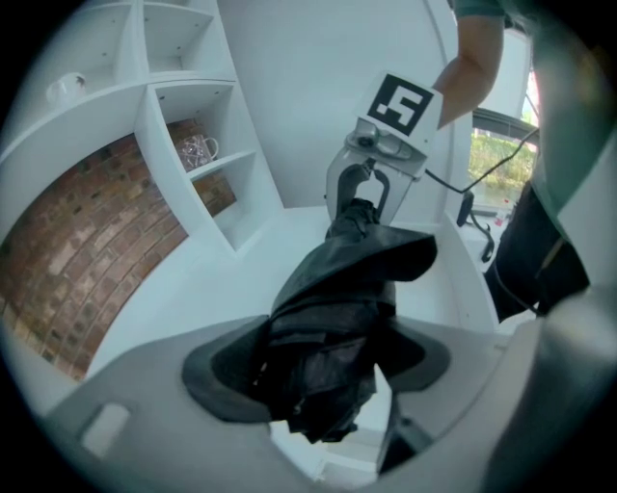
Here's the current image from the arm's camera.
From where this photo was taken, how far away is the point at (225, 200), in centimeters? 63.6
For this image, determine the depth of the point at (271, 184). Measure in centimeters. 52.5
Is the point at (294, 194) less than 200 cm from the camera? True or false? True.
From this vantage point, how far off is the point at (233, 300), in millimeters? 294
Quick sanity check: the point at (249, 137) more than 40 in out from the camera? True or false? False.
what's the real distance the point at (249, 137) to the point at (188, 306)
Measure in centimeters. 55.8
